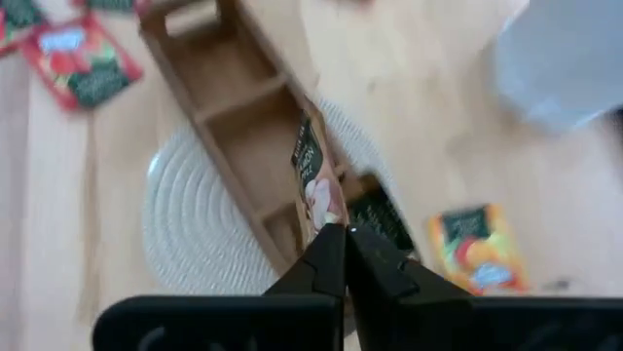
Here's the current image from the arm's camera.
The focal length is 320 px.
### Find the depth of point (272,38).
0.295 m.

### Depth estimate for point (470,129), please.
0.296 m.

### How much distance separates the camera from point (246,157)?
0.243 m.

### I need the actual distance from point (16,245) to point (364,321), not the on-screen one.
0.262 m.

